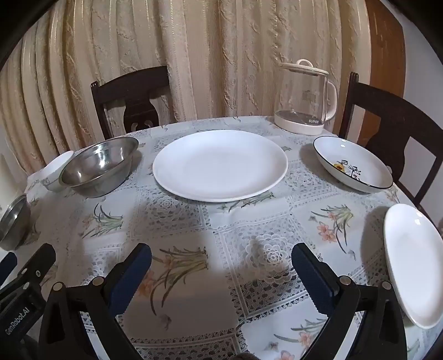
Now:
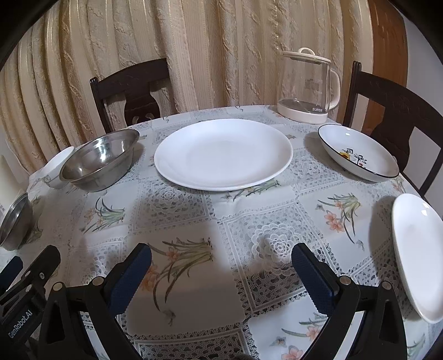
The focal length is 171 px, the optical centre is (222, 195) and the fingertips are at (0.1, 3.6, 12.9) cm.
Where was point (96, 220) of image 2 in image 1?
[94, 226]
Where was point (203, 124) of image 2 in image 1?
[201, 134]
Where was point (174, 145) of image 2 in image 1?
[172, 155]
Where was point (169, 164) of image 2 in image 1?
[167, 173]
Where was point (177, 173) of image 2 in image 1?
[174, 182]
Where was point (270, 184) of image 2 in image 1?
[265, 195]
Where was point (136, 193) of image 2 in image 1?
[134, 201]
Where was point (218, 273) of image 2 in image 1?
[213, 280]
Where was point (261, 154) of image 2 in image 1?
[257, 166]
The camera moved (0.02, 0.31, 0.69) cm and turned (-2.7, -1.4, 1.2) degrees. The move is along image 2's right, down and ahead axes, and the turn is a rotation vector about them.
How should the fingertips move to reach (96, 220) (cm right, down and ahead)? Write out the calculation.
Match in image 1: (94, 226)
Lens distortion: too large to triangulate
Depth by eye ≈ 18.6 cm
Right of the camera ≈ -17.3 cm
Down from the camera ≈ 3.5 cm
From the fingertips = (right, down, depth) - fingertips = (-17.3, 3.5, 18.6) - (0.1, 3.6, 12.9) = (-17.4, -0.1, 5.7) cm
If I closed now, would that point be between the fingertips? no
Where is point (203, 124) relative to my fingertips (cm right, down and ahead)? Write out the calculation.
Match in image 1: (201, 134)
Lens distortion: small
Corrected for the turn = (201, 134) rotated by (2.7, 1.4, -1.2) degrees = (204, 125)
Disparity in x = 204 - 203 = 1 px, too small to triangulate
Depth by eye ≈ 31.2 cm
Right of the camera ≈ -3.8 cm
Down from the camera ≈ -13.7 cm
From the fingertips = (right, down, depth) - fingertips = (-3.8, -13.7, 31.2) - (0.1, 3.6, 12.9) = (-3.9, -17.3, 18.3) cm
If I closed now, would that point be between the fingertips? no
